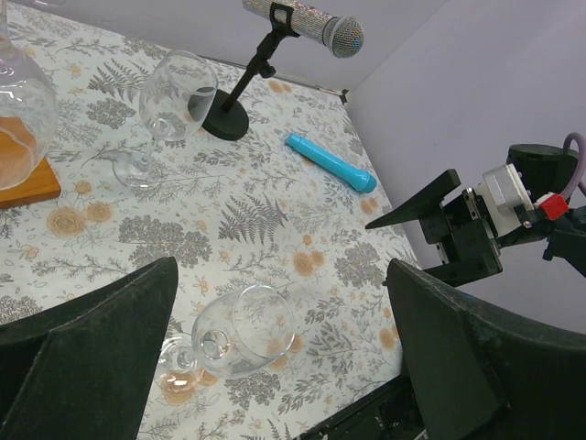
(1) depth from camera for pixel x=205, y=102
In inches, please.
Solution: Roughly 16.5 inches from the viewpoint.
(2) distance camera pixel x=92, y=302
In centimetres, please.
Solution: About 9.4 centimetres from the camera.
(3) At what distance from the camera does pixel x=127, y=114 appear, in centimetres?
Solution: 56.0 centimetres or so.
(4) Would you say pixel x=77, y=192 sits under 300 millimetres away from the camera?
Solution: no
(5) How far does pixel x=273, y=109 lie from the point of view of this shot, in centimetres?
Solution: It's 80.0 centimetres away.
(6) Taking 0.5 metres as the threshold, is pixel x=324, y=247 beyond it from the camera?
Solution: yes
